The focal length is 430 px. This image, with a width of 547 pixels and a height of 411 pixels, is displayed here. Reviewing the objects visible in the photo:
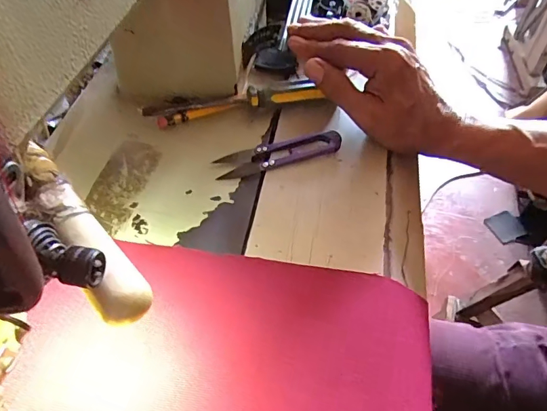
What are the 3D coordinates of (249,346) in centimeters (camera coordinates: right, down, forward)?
(-1.4, 8.1, 24.8)

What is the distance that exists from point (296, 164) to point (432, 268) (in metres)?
0.926

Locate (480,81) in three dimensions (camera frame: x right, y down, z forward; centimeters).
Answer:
(85.9, -51.5, 178.0)

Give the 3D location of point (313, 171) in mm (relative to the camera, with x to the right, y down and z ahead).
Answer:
(31, -26, 330)

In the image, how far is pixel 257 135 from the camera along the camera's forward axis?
356mm

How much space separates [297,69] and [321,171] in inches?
4.94

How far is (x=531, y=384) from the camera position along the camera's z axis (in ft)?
1.202

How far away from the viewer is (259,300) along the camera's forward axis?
0.863ft

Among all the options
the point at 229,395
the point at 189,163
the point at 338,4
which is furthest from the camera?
the point at 338,4

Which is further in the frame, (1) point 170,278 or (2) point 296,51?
(2) point 296,51

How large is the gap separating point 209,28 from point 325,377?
10.13 inches

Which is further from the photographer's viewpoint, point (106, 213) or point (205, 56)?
point (205, 56)

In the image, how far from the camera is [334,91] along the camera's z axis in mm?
334

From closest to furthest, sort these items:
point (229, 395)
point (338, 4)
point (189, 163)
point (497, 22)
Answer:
point (229, 395) < point (189, 163) < point (338, 4) < point (497, 22)

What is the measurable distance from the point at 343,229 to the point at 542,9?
182.4cm

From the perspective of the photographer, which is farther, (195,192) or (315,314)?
(195,192)

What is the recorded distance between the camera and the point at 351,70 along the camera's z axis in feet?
1.094

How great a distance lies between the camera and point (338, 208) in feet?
1.028

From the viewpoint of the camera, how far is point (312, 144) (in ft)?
1.142

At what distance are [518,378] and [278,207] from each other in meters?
0.261

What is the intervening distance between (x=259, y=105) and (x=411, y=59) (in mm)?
126

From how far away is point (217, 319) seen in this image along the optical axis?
0.255 m

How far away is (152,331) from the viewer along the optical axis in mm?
247
